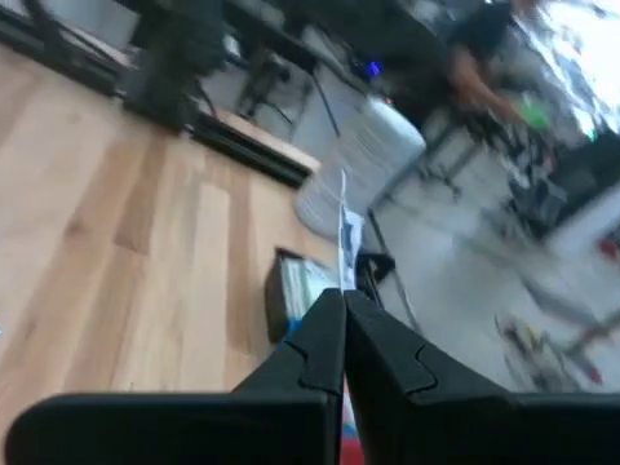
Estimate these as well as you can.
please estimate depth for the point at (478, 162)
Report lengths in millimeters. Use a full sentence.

In this image, the depth of the point at (478, 162) is roughly 4660 mm.

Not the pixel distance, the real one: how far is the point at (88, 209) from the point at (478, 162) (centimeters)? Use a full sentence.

The point at (478, 162) lies at a distance from the point at (88, 209) of about 477.9 cm.

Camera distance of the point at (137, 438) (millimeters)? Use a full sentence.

The camera is separated from the point at (137, 438) by 35 mm.

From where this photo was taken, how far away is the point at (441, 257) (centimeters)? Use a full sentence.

Measured from the camera, the point at (441, 257) is 351.2 cm away.

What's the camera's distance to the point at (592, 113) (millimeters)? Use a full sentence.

The depth of the point at (592, 113) is 4076 mm.

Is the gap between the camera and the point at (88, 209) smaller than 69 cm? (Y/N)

Y.

